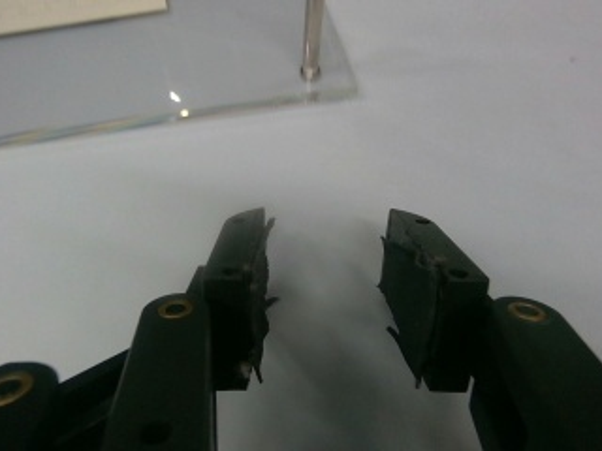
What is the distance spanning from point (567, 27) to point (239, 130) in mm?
152

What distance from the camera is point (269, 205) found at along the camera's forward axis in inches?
5.21

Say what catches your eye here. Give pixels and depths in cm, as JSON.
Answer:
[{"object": "upright metal post", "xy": [313, 36], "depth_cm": 16.3}]

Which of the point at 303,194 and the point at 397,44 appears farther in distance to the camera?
the point at 397,44

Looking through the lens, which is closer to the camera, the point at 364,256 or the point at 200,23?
the point at 364,256

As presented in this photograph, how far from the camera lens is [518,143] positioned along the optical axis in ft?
0.48

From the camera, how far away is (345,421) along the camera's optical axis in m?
0.10

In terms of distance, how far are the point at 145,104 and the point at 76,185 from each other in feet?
0.14

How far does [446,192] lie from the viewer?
13.6cm

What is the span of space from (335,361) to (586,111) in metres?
0.13

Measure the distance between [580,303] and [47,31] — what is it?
228 millimetres

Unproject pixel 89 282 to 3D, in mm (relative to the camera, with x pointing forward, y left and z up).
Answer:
(117, 62, -17)

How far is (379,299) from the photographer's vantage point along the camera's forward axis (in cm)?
12.2

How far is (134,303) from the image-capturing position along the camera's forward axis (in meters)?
0.12

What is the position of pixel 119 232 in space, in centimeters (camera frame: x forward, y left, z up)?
(12.5, 5.7, -0.2)

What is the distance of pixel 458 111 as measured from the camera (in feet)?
0.51

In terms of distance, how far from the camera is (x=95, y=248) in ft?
0.40

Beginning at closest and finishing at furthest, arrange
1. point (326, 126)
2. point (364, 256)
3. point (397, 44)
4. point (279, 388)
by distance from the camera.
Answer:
point (279, 388) → point (364, 256) → point (326, 126) → point (397, 44)
